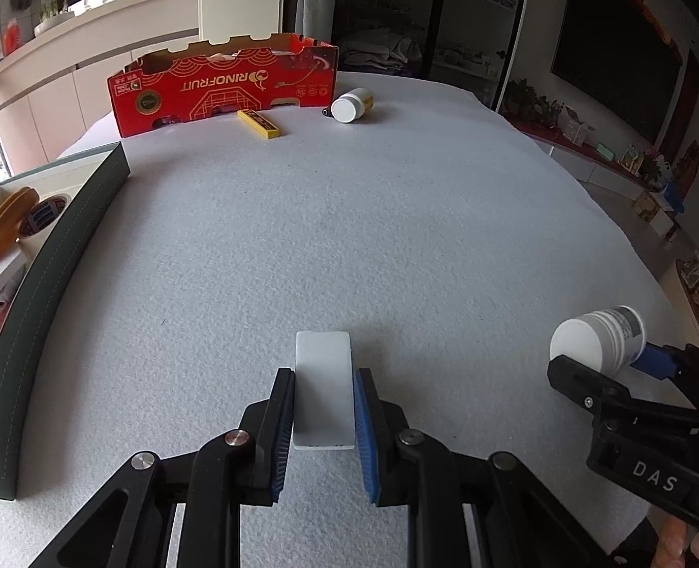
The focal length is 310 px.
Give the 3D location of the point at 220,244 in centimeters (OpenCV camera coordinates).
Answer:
(-7.9, -2.5, 18.0)

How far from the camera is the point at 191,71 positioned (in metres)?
0.27

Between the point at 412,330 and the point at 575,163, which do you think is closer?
the point at 412,330

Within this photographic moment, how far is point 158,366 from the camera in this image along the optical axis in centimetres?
12.4

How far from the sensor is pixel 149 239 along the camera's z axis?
0.18m

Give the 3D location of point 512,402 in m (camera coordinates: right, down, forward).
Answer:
(0.085, 0.059, 0.137)

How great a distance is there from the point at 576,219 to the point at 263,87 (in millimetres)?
402

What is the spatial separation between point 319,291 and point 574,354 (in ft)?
0.46

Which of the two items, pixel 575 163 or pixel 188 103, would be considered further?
pixel 575 163

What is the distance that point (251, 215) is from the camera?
0.658ft

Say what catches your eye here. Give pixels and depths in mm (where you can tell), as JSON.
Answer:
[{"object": "white block", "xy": [322, 385], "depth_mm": 114}, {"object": "white bottle", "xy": [596, 340]}, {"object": "red box", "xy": [223, 88], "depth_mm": 302}]

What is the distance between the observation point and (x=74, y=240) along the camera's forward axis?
0.486 feet

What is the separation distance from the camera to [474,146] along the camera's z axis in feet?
1.15

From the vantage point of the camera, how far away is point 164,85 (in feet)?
0.86

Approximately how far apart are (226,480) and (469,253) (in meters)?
0.20

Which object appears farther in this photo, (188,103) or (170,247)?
(188,103)

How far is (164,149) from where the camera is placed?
0.26 m

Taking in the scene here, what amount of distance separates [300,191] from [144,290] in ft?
0.43
